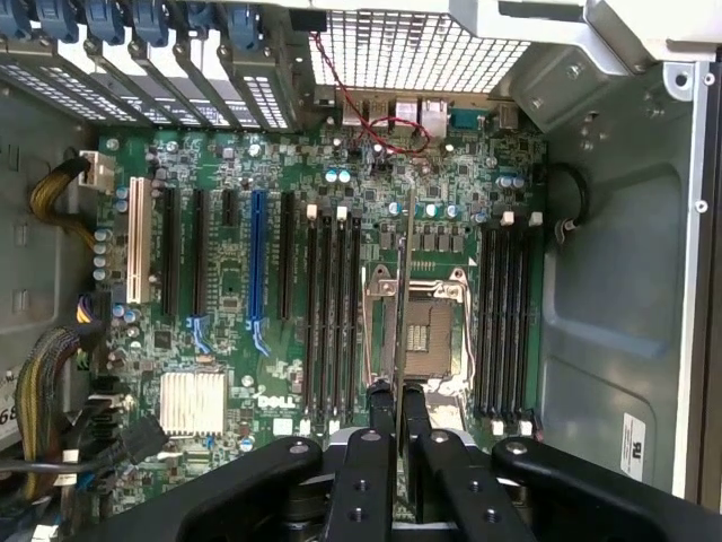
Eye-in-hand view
depth reading for point (262, 514) (meters) = 0.092
point (320, 263) or point (640, 302) farther away = point (320, 263)
point (386, 110) depth beyond point (291, 84) (meters) = 0.051
point (291, 84) to point (262, 514) straight line (meters) = 0.224
